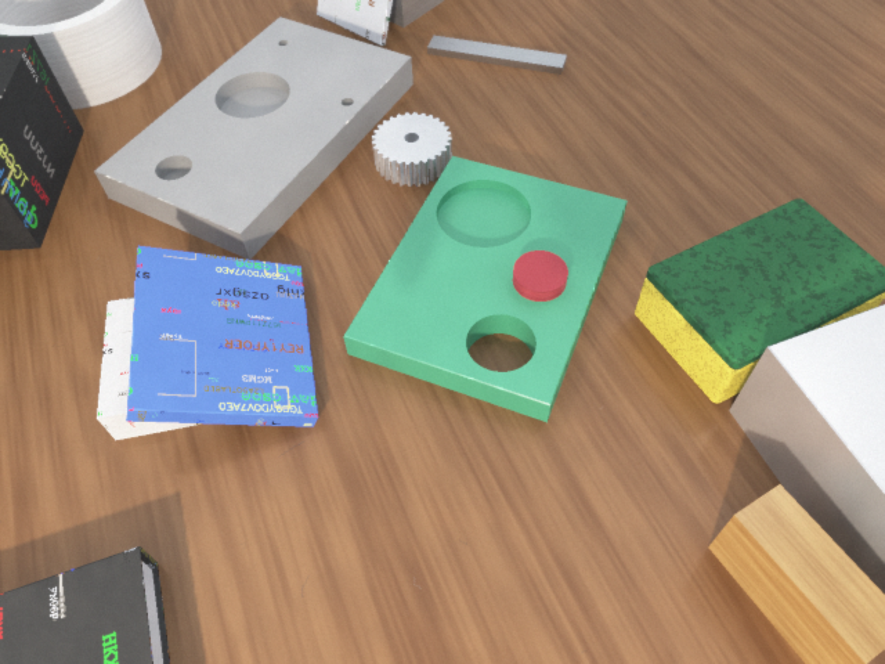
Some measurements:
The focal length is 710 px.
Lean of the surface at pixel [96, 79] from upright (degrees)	0
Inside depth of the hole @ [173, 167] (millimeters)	9
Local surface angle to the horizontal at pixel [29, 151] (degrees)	90
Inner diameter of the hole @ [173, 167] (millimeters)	19
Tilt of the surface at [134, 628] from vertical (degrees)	90
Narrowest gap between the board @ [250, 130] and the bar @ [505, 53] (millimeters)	31
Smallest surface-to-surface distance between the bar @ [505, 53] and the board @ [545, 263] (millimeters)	103
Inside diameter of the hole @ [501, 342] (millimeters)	29
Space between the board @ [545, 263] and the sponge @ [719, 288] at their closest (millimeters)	19
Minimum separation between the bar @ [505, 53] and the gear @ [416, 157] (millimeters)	75
